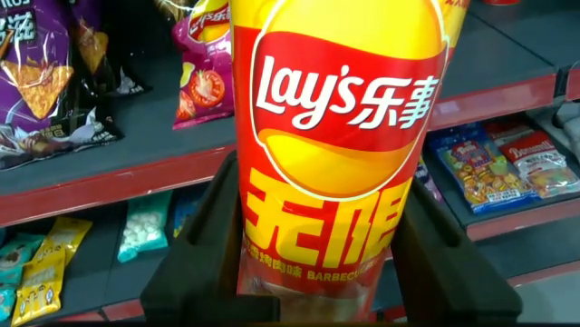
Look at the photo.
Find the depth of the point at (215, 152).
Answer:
around 0.370 m
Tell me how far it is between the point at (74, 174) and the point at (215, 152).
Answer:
around 0.190 m
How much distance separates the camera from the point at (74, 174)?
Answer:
around 0.380 m
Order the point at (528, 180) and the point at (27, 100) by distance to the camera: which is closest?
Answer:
the point at (27, 100)
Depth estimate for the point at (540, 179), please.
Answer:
around 0.743 m
